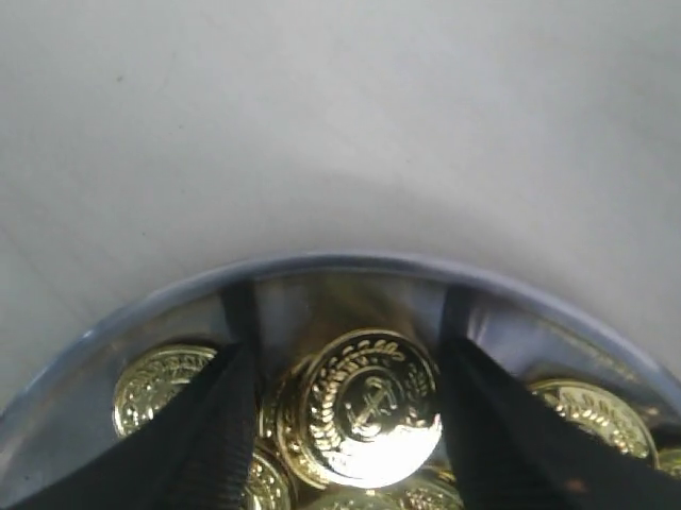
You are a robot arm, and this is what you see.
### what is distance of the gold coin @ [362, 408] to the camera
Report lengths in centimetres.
11.4

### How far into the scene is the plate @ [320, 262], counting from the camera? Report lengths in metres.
0.122

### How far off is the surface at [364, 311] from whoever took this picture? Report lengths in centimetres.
12.1

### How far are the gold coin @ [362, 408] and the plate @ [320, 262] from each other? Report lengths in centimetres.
3.3

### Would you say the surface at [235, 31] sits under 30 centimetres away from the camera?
Yes

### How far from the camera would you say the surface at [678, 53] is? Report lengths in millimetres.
121

